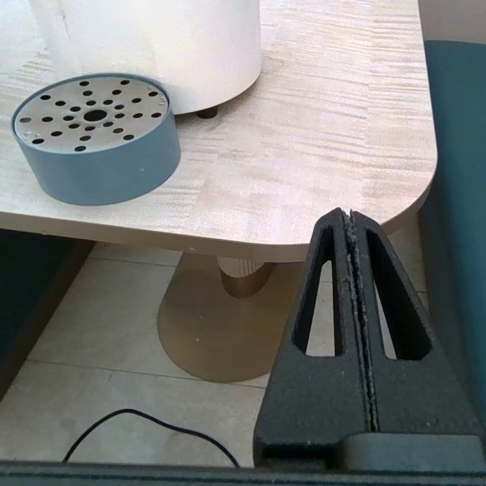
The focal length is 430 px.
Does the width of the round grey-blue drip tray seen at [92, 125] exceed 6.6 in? nope
